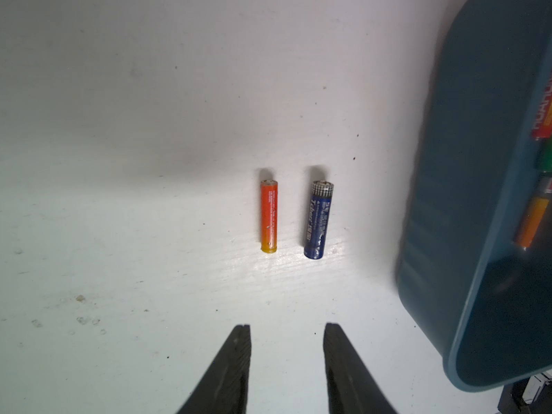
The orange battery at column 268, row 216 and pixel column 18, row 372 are 7.0 in apart.
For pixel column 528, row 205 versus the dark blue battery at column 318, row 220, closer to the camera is the dark blue battery at column 318, row 220.
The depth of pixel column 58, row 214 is 5.0 in.
